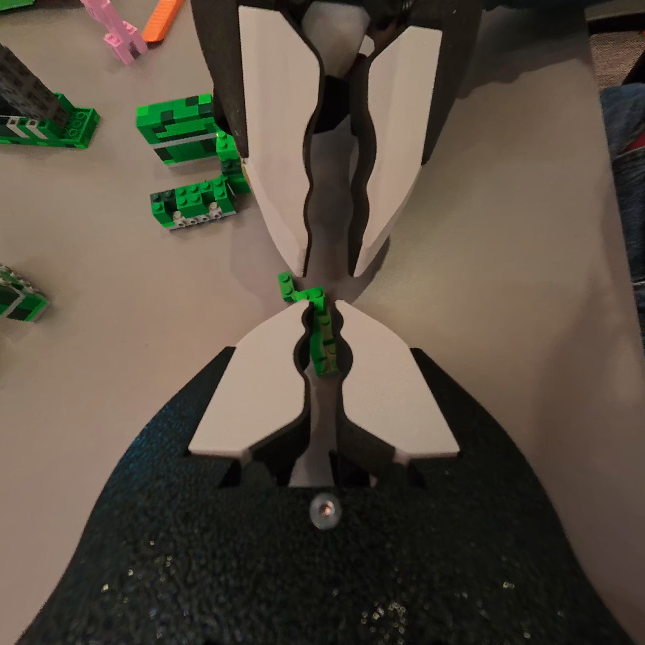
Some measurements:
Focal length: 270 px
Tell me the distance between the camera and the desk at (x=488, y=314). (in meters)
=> 0.156
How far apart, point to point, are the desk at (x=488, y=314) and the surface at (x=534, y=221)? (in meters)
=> 0.069
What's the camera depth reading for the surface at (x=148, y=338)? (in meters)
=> 0.166
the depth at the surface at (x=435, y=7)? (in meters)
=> 0.091
